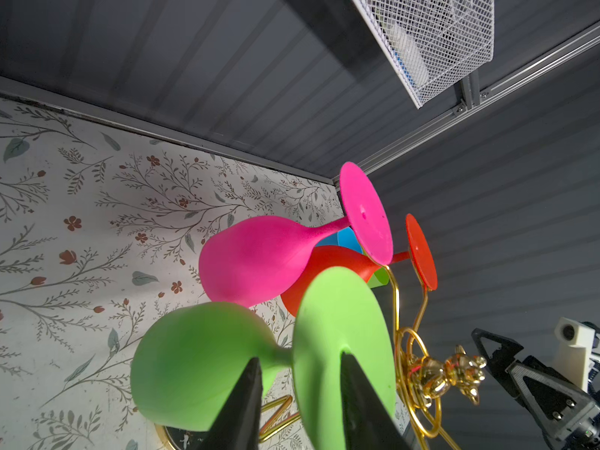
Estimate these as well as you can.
Question: At what distance from the camera does the point at x=444, y=114 appear?
Answer: About 726 millimeters.

Question: Compared with the point at x=241, y=104, is the point at x=413, y=127 closer to the camera? (Y/N)
Answer: N.

Question: In this picture, how far from the camera is the point at x=155, y=185?
Answer: About 396 millimeters.

Question: What distance separates the point at x=542, y=110 from the camera?
Answer: About 620 millimeters.

